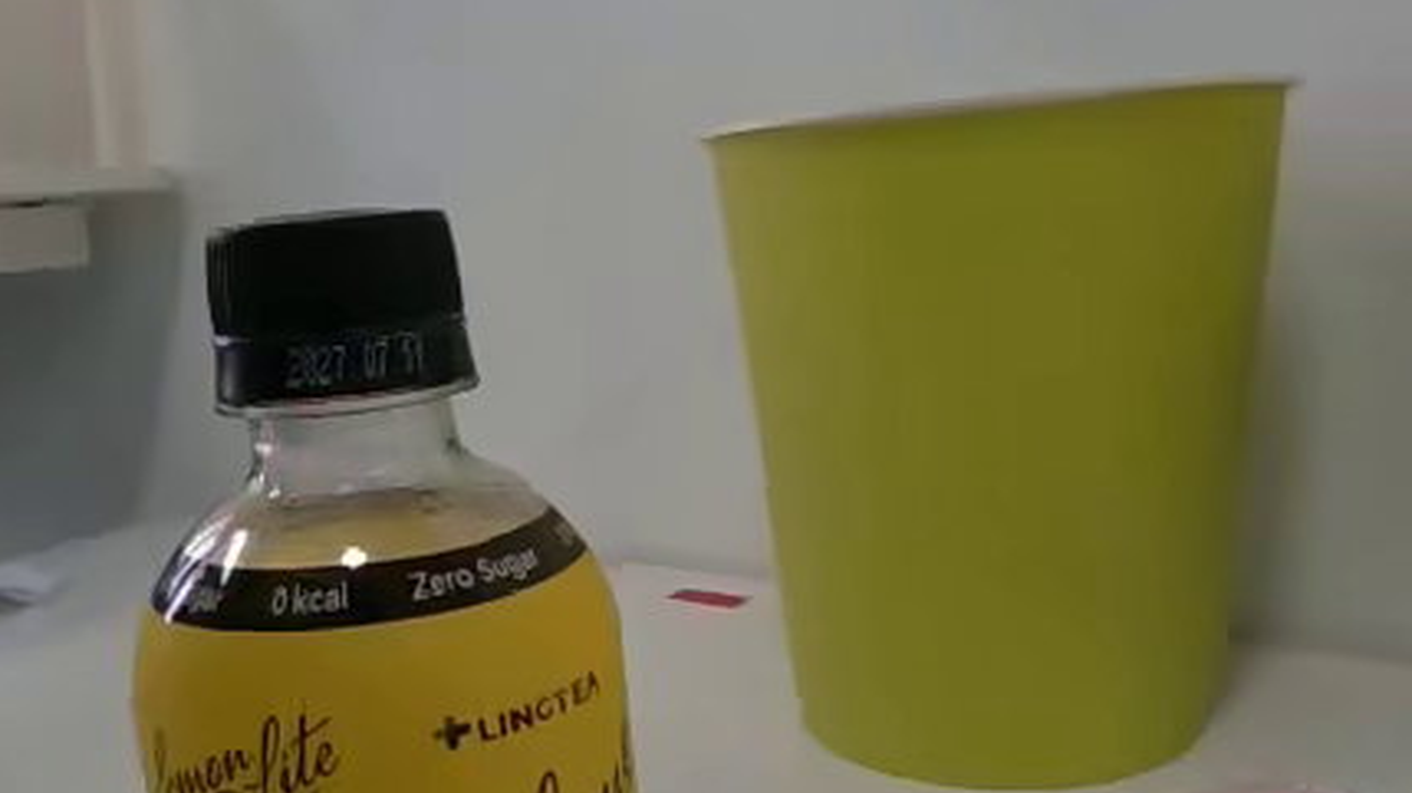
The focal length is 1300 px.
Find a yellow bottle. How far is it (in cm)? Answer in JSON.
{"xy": [390, 761], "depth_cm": 14.3}
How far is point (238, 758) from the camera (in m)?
0.145
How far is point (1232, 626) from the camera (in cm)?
56.2
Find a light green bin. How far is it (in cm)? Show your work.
Pixel: (1002, 426)
Opposite edges: (997, 104), (1054, 783)
Apparent size = sqrt((1054 - 997)^2 + (783 - 104)^2) = 681 px
True size ≈ 22.7 cm
Depth = focal length * true size / apparent size = 1300 * 22.7 / 681 = 43.3 cm
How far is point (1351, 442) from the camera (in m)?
0.516
